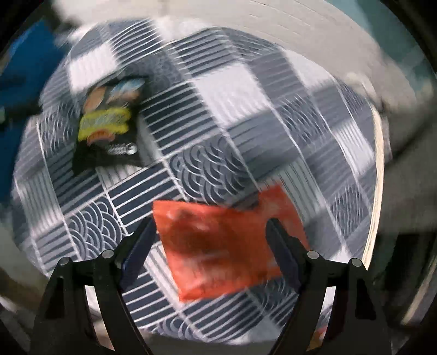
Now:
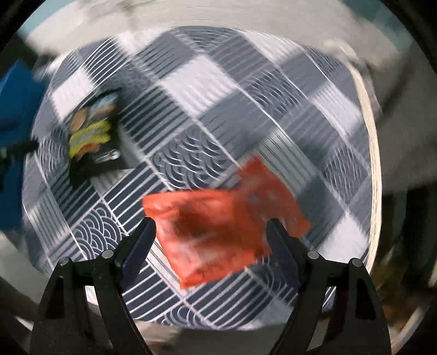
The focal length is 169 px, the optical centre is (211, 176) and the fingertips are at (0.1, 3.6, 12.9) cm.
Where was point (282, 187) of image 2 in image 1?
[294, 215]
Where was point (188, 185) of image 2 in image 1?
[204, 197]
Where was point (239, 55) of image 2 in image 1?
[276, 72]
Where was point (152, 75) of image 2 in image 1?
[185, 71]
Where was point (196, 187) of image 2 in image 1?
[212, 201]
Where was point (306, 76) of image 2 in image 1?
[333, 108]
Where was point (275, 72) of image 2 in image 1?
[307, 99]
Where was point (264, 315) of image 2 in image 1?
[253, 333]
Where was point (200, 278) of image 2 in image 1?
[201, 293]
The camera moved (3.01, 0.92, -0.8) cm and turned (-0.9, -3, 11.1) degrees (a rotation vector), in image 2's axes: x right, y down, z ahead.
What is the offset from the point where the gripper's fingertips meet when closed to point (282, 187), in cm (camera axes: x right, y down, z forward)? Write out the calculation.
Same point in image 1: (294, 215)
Lens distortion: too large to triangulate
Depth by eye ≈ 16.1 cm
Right of the camera ≈ 7.2 cm
Down from the camera ≈ 1.1 cm
From the fingertips = (right, down, depth) − fingertips = (7.2, 1.1, 16.1) − (0.1, 3.6, 12.9) = (7.1, -2.5, 3.2) cm
Would the fingertips close on that exact spot? no
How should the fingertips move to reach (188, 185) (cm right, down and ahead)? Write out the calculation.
Same point in image 1: (204, 197)
Lens distortion: small
Without the rotation = (204, 197) rotated by (0.9, 3, -11.1) degrees = (217, 194)
Disparity in x = 217 − 188 = 29 px
Pixels from centre = 217 − 211 = 6 px
Depth = (focal length × move right − pixels from centre × move ahead) / disparity = (169 × 3.01 − 6 × (-0.8)) / 29 = (508.69 − (-4.8)) / 29 = 513.49 / 29 = 17.7 cm
Right of the camera = (x − centre x) × depth / focal length = (188 − 211) × 17.7 / 169 = -2.4 cm
Down from the camera = (y − centre y) × depth / focal length = (185 − 176) × 17.7 / 169 = 0.9 cm
From the fingertips = (right, down, depth) − fingertips = (-2.4, 0.9, 17.7) − (0.1, 3.6, 12.9) = (-2.5, -2.7, 4.8) cm
Would the fingertips close on that exact spot? no
